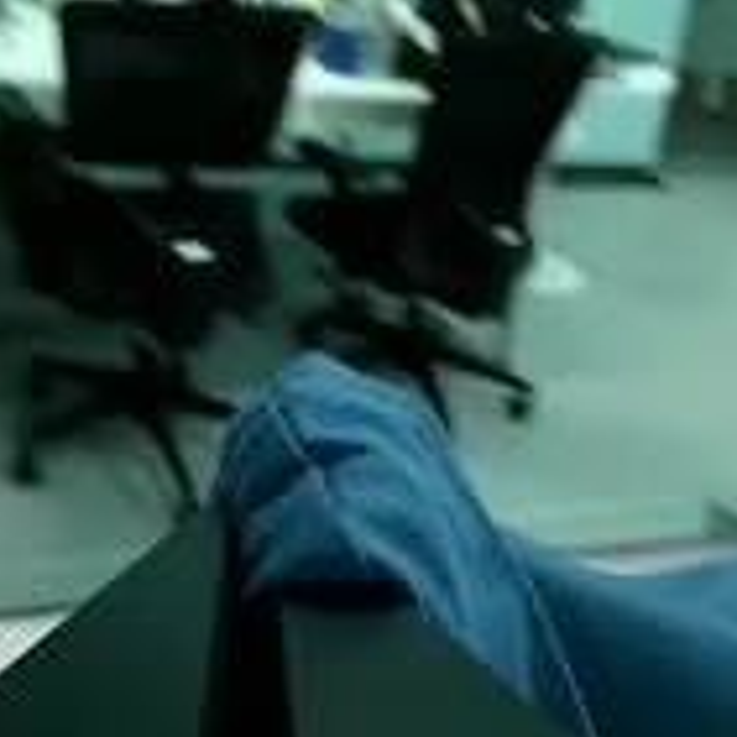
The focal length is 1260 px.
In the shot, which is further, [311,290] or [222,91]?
[311,290]

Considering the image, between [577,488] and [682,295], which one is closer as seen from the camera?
[577,488]

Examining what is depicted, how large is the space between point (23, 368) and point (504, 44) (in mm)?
1386

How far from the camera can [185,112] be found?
2350mm

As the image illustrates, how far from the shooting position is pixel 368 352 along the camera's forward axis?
10.694ft

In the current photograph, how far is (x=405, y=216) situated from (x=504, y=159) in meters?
0.295

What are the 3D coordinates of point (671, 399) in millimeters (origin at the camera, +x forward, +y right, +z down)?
(3421, 798, 82)

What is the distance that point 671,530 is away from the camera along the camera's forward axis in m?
1.516

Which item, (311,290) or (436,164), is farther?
(311,290)

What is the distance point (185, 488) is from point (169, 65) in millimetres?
875

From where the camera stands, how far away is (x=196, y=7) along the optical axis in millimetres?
2226

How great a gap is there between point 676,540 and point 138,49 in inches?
51.58

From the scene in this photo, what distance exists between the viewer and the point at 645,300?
13.199 feet

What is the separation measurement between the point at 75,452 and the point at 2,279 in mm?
927

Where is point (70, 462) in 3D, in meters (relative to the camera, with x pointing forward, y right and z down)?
(2.725, -0.655, 0.208)

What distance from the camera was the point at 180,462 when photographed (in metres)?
2.618

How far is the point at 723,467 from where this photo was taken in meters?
3.124

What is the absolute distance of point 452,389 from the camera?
3.273m

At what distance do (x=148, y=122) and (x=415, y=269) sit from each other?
2.387 feet

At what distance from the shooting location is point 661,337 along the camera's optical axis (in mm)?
3787

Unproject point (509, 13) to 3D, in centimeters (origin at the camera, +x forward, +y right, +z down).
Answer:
(280.2, 31.0, -78.5)
